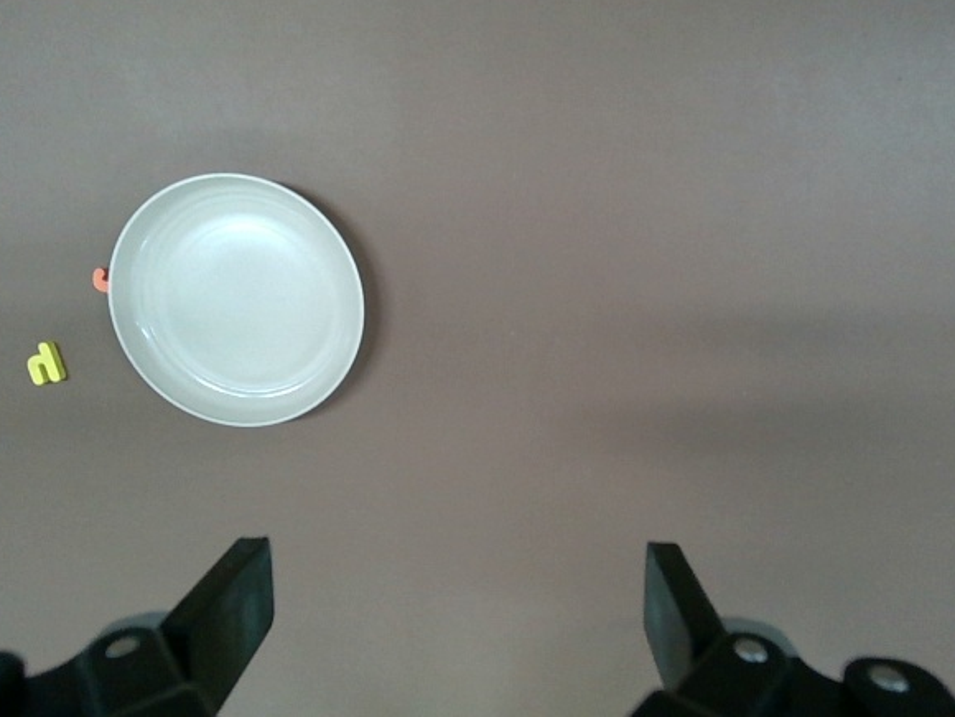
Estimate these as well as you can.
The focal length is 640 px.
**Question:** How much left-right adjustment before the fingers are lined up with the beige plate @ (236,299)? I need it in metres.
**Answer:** 0.203 to the left

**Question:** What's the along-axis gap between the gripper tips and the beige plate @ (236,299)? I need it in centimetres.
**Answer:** 35.5

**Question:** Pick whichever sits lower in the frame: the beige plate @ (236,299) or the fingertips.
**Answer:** the fingertips

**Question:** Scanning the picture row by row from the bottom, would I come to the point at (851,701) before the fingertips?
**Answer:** yes

